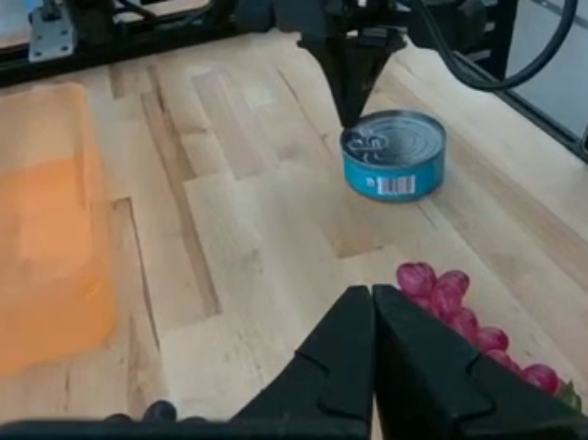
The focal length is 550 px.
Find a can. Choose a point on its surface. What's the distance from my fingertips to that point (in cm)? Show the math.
Where the fingertips would meet: pixel (373, 305), depth: about 11.0 cm
Can: pixel (393, 143), depth: about 43.9 cm
Forward = object depth - fingertip depth = 43.9 - 11.0 = 32.9 cm
Right of the fingertips: about 4.7 cm
Down from the fingertips: about -7.3 cm
Distance = sqrt(forward^2 + right^2 + down^2) = sqrt(32.9^2 + 4.7^2 + (-7.3)^2) = 34.0 cm
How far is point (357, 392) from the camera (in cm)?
6.4
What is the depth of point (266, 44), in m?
0.676
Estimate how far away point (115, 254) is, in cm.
40.7
